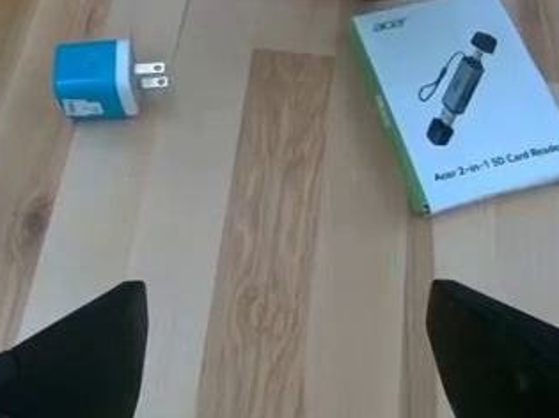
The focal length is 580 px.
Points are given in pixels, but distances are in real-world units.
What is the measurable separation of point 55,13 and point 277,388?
24.9 centimetres

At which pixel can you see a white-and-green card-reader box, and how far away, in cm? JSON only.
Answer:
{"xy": [467, 96], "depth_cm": 30.7}

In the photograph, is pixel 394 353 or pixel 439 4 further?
pixel 439 4

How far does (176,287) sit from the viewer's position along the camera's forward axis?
27.6 cm

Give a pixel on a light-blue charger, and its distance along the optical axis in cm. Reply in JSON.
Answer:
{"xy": [96, 75], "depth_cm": 27.9}

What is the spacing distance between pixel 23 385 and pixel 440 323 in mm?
70

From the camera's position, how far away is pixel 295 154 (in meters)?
0.307

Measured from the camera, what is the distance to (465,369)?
94mm

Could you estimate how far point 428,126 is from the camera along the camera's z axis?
299 mm

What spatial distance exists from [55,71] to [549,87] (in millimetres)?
269

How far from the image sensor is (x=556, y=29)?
13.80 inches

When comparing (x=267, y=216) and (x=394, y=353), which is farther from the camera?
(x=267, y=216)

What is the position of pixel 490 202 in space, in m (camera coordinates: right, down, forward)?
(0.108, -0.003, 0.303)

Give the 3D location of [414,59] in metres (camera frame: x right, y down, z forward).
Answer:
(0.072, -0.081, 0.315)

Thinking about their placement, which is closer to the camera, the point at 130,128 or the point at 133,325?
the point at 133,325

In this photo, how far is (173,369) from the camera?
262 millimetres

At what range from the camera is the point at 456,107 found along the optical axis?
30.4 cm

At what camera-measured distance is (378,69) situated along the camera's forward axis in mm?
311

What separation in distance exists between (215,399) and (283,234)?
0.085 m
